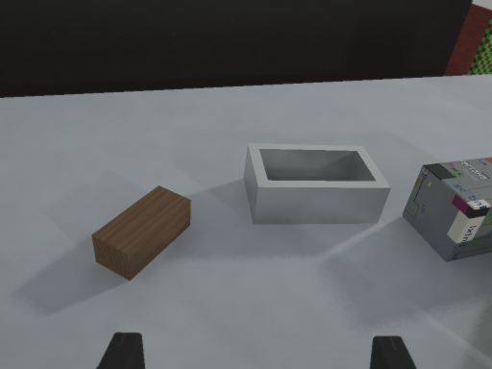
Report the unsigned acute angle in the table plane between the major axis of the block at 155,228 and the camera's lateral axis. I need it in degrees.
About 61°.

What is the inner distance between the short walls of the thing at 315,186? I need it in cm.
About 7.7 cm.

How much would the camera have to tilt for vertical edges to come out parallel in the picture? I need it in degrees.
About 36°.

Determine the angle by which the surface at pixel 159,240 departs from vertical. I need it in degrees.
About 0°.

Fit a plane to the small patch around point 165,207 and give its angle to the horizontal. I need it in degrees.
About 0°.

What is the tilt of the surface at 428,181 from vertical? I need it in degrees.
About 0°.

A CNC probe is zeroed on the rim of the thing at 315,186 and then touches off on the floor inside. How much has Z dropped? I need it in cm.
About 2.5 cm.

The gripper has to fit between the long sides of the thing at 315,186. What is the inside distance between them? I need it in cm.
About 4.0 cm.

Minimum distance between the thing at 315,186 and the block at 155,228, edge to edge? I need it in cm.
About 4.3 cm.

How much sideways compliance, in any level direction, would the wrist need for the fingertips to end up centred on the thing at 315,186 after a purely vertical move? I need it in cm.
About 16.4 cm.

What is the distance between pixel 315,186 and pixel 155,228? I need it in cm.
About 10.7 cm.

